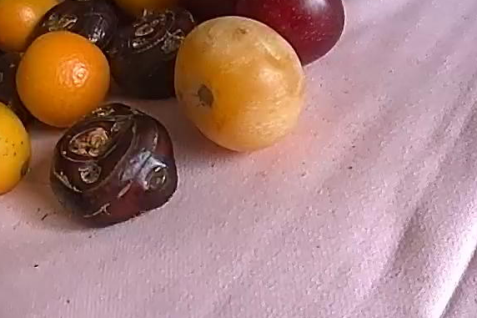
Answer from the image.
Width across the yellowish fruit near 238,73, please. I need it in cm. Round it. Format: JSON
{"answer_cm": 4}

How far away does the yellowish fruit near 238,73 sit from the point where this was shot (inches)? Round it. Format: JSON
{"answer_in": 6}

